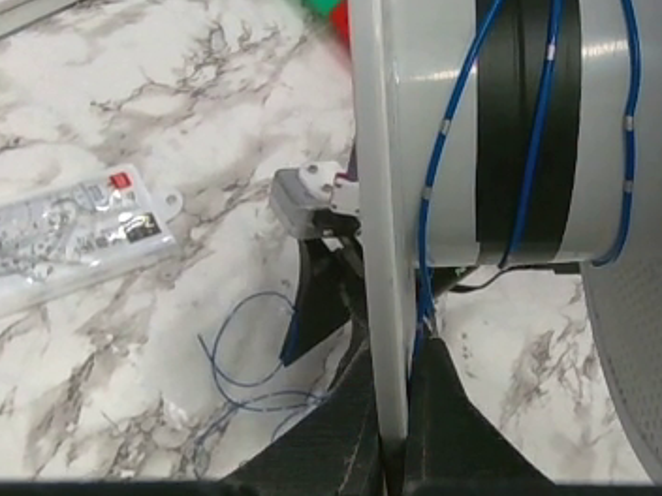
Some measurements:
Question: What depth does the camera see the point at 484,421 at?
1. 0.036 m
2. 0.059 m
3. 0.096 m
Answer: 3

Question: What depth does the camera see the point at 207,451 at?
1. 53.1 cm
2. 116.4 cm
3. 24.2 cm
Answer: 1

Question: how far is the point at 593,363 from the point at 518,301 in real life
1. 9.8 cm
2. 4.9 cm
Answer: 1

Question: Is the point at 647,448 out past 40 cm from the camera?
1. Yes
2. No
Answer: 2

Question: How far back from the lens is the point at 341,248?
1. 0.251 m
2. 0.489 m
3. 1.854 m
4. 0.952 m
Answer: 2

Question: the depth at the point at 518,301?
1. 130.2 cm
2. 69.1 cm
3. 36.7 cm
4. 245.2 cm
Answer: 2

